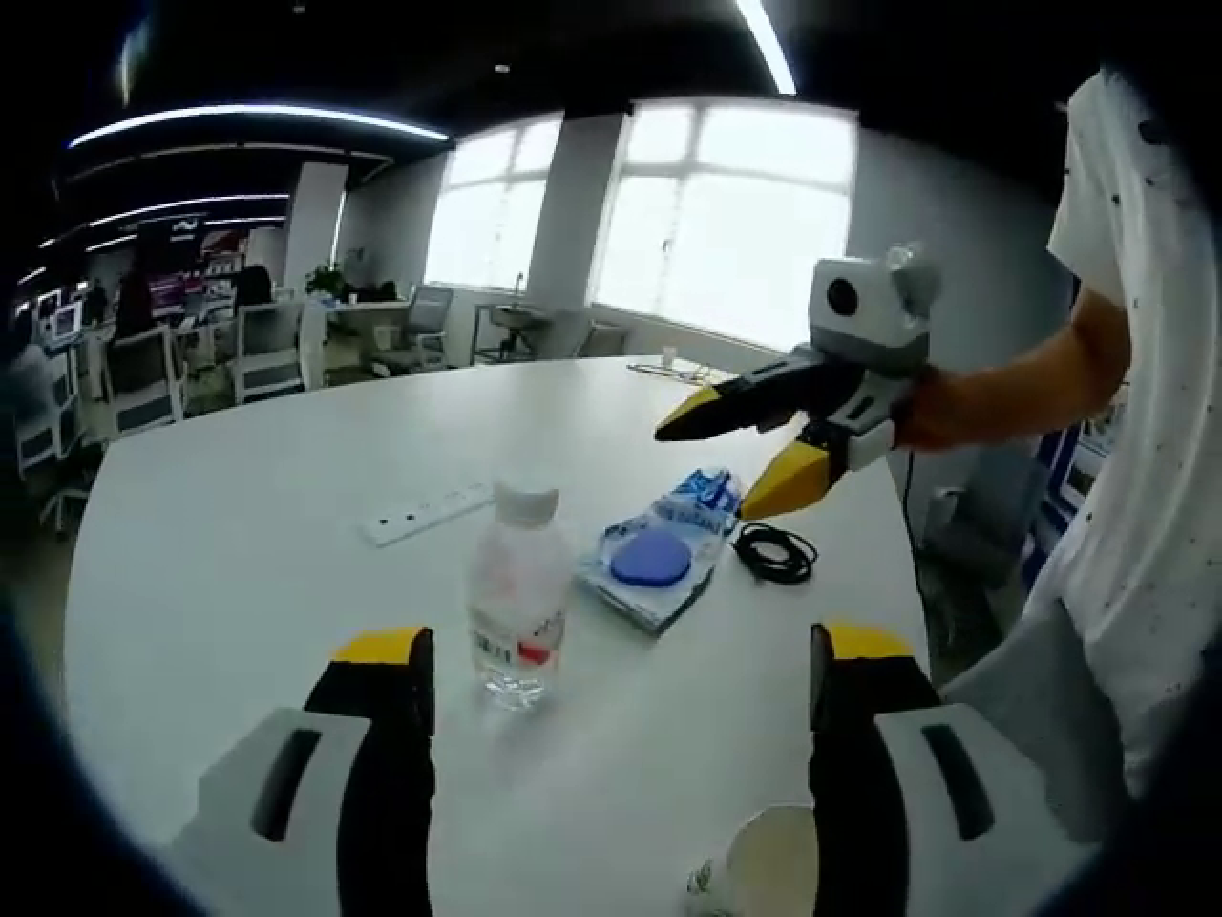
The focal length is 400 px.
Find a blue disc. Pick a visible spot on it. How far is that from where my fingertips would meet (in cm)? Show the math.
Where the fingertips would meet: at (614, 609), depth ≈ 12.4 cm
Blue disc: at (655, 558), depth ≈ 42.3 cm
Forward = object depth - fingertip depth = 42.3 - 12.4 = 29.9 cm
Right of the fingertips ≈ 3.8 cm
Down from the fingertips ≈ 6.2 cm
Total distance = √(forward² + right² + down²) = √(29.9² + 3.8² + 6.2²) = 30.8 cm
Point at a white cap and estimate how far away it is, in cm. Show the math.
Pixel: (524, 507)
Edge pixels: (494, 502), (553, 509)
Size in pixels = √((553 - 494)² + (509 - 502)²) = 59 px
True size ≈ 2.9 cm
Distance = focal length · true size / size in pixels = 400 · 2.9 / 59 = 19.7 cm
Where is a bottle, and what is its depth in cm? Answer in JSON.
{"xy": [520, 581], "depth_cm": 19.1}
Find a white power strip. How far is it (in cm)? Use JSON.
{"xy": [405, 520], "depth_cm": 40.7}
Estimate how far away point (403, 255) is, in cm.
403.6
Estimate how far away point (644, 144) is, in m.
2.380
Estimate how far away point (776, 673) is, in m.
0.305
